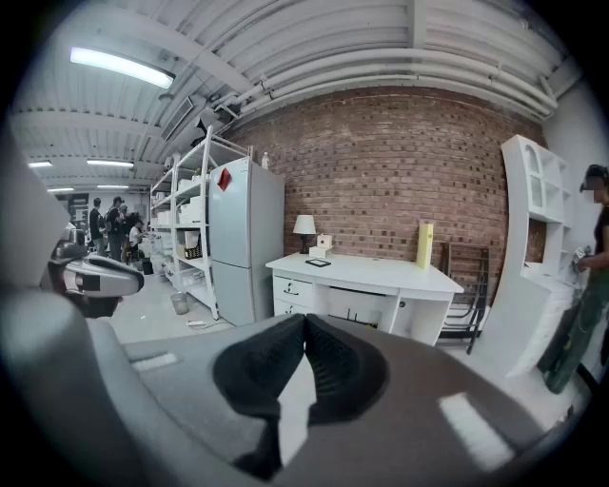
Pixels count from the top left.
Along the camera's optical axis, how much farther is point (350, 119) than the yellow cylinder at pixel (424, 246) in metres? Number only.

0.254

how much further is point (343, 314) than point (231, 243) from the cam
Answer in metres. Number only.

0.243

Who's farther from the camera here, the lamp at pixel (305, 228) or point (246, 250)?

lamp at pixel (305, 228)

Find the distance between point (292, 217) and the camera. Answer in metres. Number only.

1.520

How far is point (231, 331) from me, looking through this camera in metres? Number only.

0.068

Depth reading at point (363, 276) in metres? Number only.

0.787

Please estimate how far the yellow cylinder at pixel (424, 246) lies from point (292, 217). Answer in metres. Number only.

1.236

